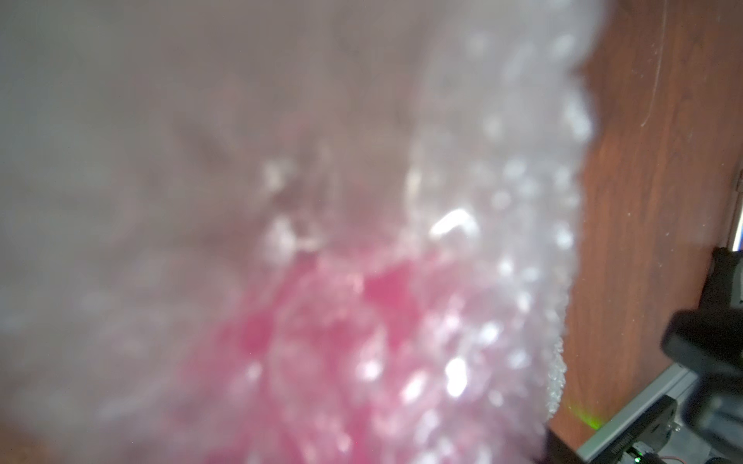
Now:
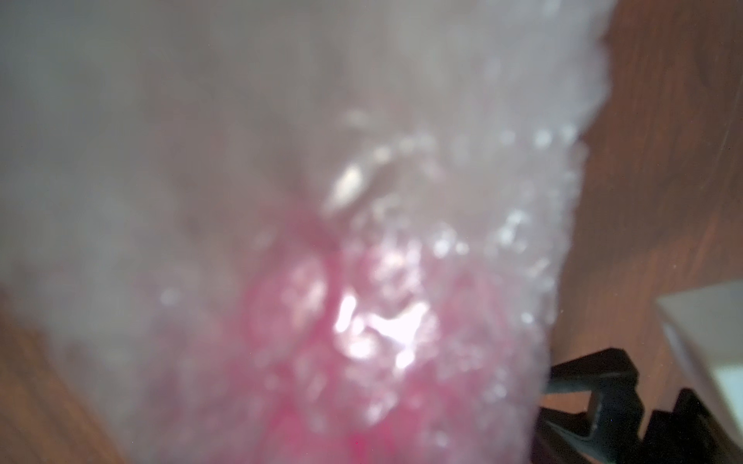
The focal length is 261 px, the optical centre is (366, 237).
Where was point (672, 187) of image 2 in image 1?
[607, 126]
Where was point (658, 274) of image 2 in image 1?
[608, 224]
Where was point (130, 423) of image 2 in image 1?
out of view
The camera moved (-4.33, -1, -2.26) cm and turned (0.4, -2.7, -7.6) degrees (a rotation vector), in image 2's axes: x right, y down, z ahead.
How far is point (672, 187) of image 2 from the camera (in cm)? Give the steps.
In image 1: (607, 126)
Lens distortion: small
Corrected for the turn = (607, 126) rotated by (-0.4, 2.7, 7.6) degrees = (643, 158)
Disparity in x = 643 - 672 = -29 px
Pixels from centre = 643 - 366 = 277 px
Depth = (focal length · move right - pixels from centre · move ahead) / disparity = (261 · (-4.33) - 277 · (-2.26)) / (-29) = (-1130.13 - (-626.02)) / (-29) = -504.11 / (-29) = 17.4 cm
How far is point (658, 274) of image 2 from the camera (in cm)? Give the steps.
In image 1: (608, 224)
Lens distortion: small
Corrected for the turn = (608, 224) rotated by (-0.4, 2.7, 7.6) degrees = (631, 260)
Disparity in x = 631 - 658 = -27 px
Pixels from centre = 631 - 366 = 265 px
Depth = (focal length · move right - pixels from centre · move ahead) / disparity = (261 · (-4.33) - 265 · (-2.26)) / (-27) = (-1130.13 - (-598.9)) / (-27) = -531.23 / (-27) = 19.7 cm
